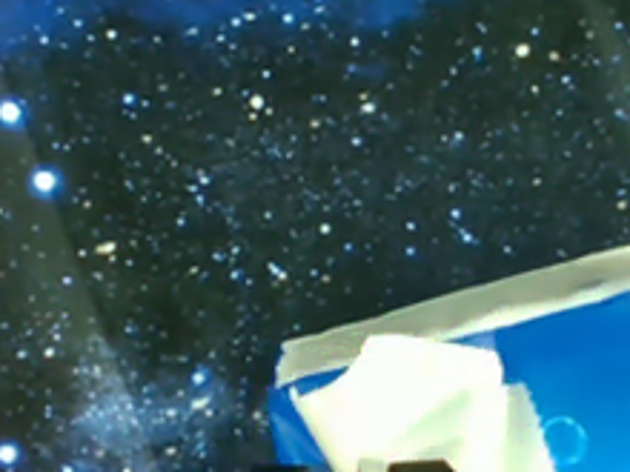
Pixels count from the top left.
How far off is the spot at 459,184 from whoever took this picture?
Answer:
Approx. 12.3 inches.
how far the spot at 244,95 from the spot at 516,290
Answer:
Approx. 3.1 inches.
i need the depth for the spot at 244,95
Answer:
Approx. 12.2 inches.
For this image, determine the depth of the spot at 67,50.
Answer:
Approx. 12.1 inches.
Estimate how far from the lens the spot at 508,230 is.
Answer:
Approx. 12.4 inches.
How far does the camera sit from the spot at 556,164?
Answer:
Approx. 12.3 inches.
